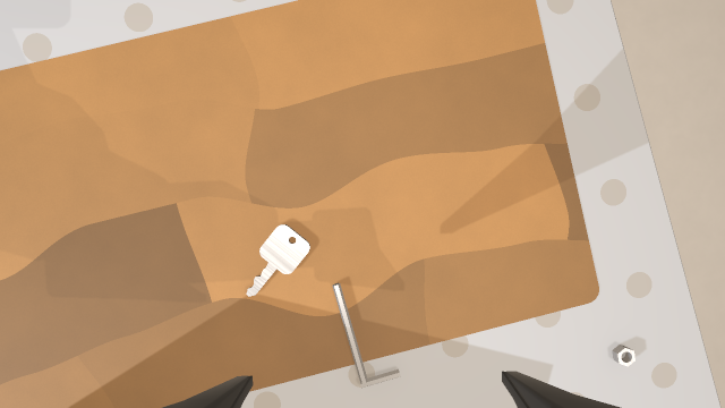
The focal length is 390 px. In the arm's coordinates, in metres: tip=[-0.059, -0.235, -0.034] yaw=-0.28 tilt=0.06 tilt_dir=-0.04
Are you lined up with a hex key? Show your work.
Hex key: pixel (355, 345)
Going straight down, the gripper lands at: (368, 327)
Offset right in the picture ≈ -0.008 m
Offset up in the picture ≈ -0.008 m
Picture right, in the arm's axes = (cos(yaw), sin(yaw)) = (cos(-0.28), sin(-0.28)) = (0.961, -0.276)
Picture up, in the arm's axes = (-sin(yaw), cos(yaw)) = (0.276, 0.961)
Move = offset right * picture right + offset up * picture up = -0.008 * (0.961, -0.276) + (-0.008) * (0.276, 0.961) = (-0.010, -0.005) m
Goal = tip + move = (-0.059, -0.235) + (-0.010, -0.005) = (-0.069, -0.240) m
Length of the move = sqrt((-0.010)^2 + (-0.005)^2) = 0.011 m
Lined up (within 0.02 m)? 0.011 < 0.02, so yes
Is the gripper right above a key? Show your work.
Key: pixel (280, 255)
Going straight down, the gripper lands at: (368, 327)
Offset right in the picture ≈ -0.048 m
Offset up in the picture ≈ 0.043 m
Picture right, in the arm's axes = (cos(yaw), sin(yaw)) = (cos(-0.28), sin(-0.28)) = (0.961, -0.276)
Picture up, in the arm's axes = (-sin(yaw), cos(yaw)) = (0.276, 0.961)
Move = offset right * picture right + offset up * picture up = -0.048 * (0.961, -0.276) + 0.043 * (0.276, 0.961) = (-0.034, 0.055) m
Goal = tip + move = (-0.059, -0.235) + (-0.034, 0.055) = (-0.093, -0.180) m
Length of the move = sqrt((-0.034)^2 + 0.055^2) = 0.065 m
Lined up (within 0.02 m)? 0.065 >= 0.02, so no
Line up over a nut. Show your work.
Nut: pixel (628, 356)
Going straight down, the gripper lands at: (368, 327)
Offset right in the picture ≈ 0.148 m
Offset up in the picture ≈ -0.022 m
Picture right, in the arm's axes = (cos(yaw), sin(yaw)) = (cos(-0.28), sin(-0.28)) = (0.961, -0.276)
Picture up, in the arm's axes = (-sin(yaw), cos(yaw)) = (0.276, 0.961)
Move = offset right * picture right + offset up * picture up = 0.148 * (0.961, -0.276) + (-0.022) * (0.276, 0.961) = (0.136, -0.062) m
Goal = tip + move = (-0.059, -0.235) + (0.136, -0.062) = (0.077, -0.297) m
Length of the move = sqrt(0.136^2 + (-0.062)^2) = 0.149 m
Lined up before the move (within 0.02 m)? 0.149 >= 0.02, so no
